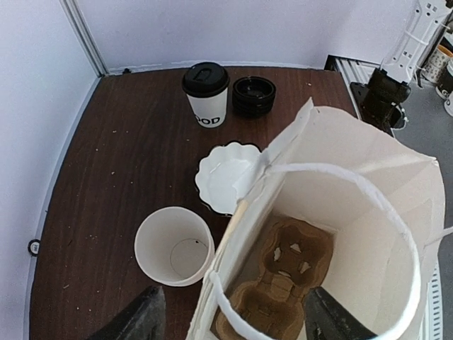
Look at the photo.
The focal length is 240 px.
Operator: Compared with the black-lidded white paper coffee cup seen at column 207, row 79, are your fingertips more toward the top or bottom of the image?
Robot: bottom
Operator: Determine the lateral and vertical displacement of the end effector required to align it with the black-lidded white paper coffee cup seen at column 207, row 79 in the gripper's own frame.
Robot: left by 5.0 cm, then up by 8.1 cm
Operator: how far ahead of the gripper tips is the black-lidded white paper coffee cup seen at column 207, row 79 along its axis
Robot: 36.3 cm
